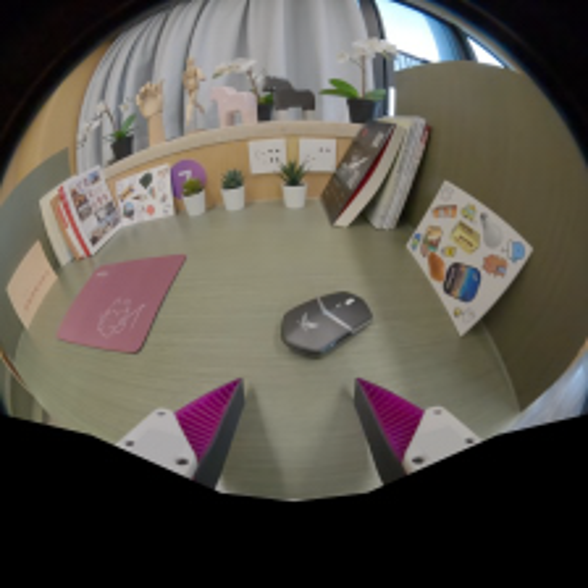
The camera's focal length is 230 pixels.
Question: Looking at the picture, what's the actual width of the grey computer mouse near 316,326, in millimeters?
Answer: 55 mm

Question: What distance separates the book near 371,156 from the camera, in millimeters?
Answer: 352 mm

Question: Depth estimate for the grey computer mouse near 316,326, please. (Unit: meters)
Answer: 0.219 m

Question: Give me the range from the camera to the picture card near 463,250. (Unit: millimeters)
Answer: 249 mm

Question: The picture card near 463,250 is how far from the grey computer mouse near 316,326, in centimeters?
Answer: 23.2 cm

